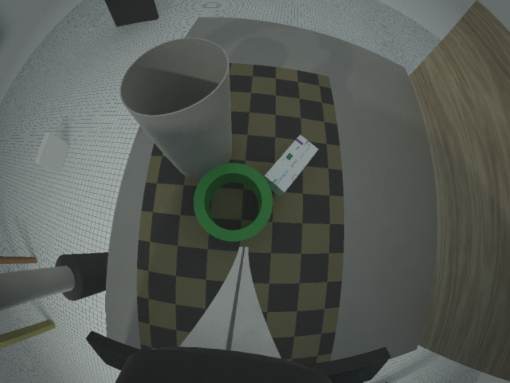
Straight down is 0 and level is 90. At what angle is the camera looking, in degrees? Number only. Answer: 14
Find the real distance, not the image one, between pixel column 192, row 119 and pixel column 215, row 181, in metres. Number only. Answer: 0.129
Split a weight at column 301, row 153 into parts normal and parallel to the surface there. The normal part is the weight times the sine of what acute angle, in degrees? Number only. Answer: 90
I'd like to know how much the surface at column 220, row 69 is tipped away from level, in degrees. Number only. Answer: 90
